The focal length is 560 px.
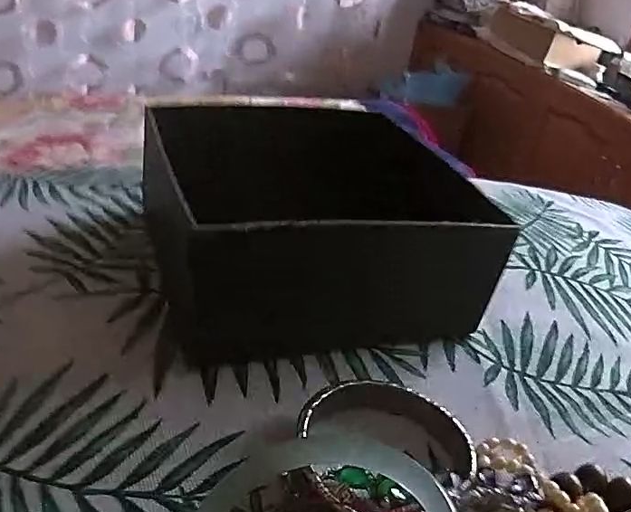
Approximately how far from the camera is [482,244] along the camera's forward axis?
0.205 metres

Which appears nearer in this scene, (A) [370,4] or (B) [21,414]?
(B) [21,414]

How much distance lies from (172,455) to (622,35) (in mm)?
2188

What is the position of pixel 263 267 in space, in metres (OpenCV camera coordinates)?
(-0.017, 0.003, 0.180)

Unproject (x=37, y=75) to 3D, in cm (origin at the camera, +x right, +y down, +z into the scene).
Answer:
(-98.0, -71.8, 178.6)

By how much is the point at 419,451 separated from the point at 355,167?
0.172m

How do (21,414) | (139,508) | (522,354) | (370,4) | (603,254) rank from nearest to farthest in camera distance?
(139,508)
(21,414)
(522,354)
(603,254)
(370,4)

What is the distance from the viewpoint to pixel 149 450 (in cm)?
15.9

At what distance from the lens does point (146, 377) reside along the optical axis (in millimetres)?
186

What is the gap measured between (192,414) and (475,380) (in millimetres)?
113

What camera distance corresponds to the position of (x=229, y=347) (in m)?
0.194

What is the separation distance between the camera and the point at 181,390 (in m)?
0.183

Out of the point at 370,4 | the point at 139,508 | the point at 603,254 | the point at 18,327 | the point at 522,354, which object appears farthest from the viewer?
the point at 370,4

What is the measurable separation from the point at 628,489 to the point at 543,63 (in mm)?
1762

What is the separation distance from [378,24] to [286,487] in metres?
2.249

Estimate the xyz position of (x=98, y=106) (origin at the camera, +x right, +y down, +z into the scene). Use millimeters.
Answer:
(-522, -396, 1277)

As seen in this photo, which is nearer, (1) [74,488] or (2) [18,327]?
(1) [74,488]

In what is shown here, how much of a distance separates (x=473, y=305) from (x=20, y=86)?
204.1 centimetres

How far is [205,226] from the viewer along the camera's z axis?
0.166 metres

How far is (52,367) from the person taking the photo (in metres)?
0.182

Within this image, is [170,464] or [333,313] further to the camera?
[333,313]

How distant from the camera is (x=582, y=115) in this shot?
4.911 ft

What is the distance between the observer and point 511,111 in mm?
1763
